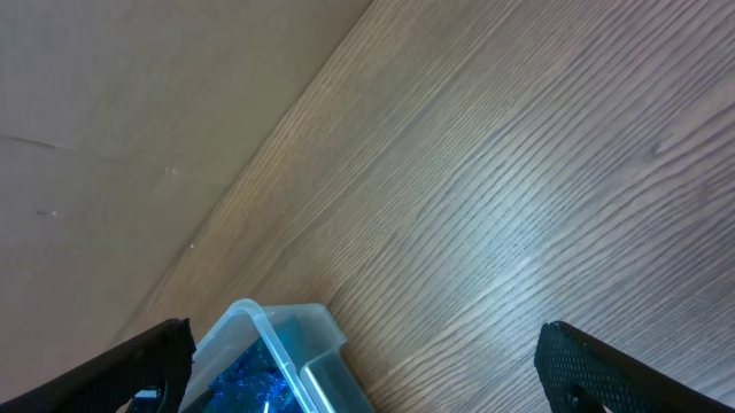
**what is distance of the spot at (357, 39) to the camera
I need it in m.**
0.514

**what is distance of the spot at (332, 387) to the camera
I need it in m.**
0.408

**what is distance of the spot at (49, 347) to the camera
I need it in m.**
0.633

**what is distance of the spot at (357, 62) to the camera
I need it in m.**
0.511

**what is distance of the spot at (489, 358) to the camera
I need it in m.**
0.396

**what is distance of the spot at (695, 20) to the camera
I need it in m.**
0.335

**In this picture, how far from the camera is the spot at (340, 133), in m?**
0.515

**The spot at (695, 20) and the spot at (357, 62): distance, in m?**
0.356

